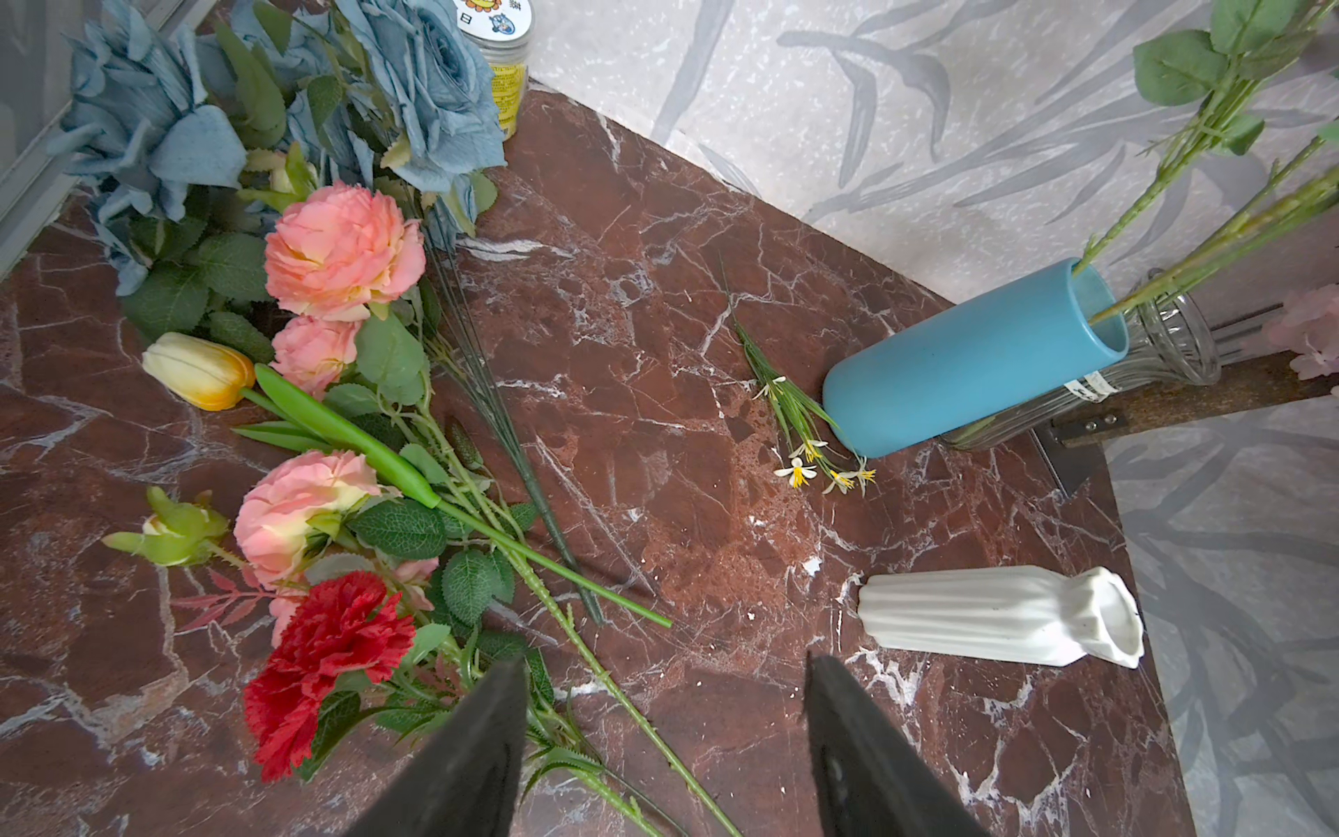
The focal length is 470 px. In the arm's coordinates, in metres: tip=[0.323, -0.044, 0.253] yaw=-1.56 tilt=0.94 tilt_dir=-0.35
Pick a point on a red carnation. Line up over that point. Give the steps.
Red carnation: at (333, 644)
Where the gripper would land: (502, 639)
Gap right in the picture ≈ -0.078 m
Gap up in the picture ≈ 0.002 m
Picture right, in the arm's axes = (cos(yaw), sin(yaw)) = (cos(-1.56), sin(-1.56)) = (0.011, -1.000)
Picture up, in the arm's axes = (-sin(yaw), cos(yaw)) = (1.000, 0.011)
Move = gap right · picture right + gap up · picture up = -0.078 · (0.011, -1.000) + 0.002 · (1.000, 0.011) = (0.001, 0.078) m
Target = tip + move = (0.323, -0.044) + (0.001, 0.078) = (0.324, 0.034) m
Length of the move = √(0.001² + 0.078²) = 0.078 m
Already lined up (within 0.02 m)? 0.078 ≥ 0.02, so no
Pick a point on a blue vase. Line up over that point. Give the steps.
Blue vase: at (970, 362)
Where the gripper would land: (502, 639)
Gap right in the picture ≈ 0.296 m
Gap up in the picture ≈ 0.178 m
Picture right, in the arm's axes = (cos(yaw), sin(yaw)) = (cos(-1.56), sin(-1.56)) = (0.011, -1.000)
Picture up, in the arm's axes = (-sin(yaw), cos(yaw)) = (1.000, 0.011)
Move = gap right · picture right + gap up · picture up = 0.296 · (0.011, -1.000) + 0.178 · (1.000, 0.011) = (0.181, -0.294) m
Target = tip + move = (0.323, -0.044) + (0.181, -0.294) = (0.504, -0.338) m
Length of the move = √(0.181² + (-0.294)²) = 0.345 m
Already lined up (within 0.02 m)? 0.345 ≥ 0.02, so no
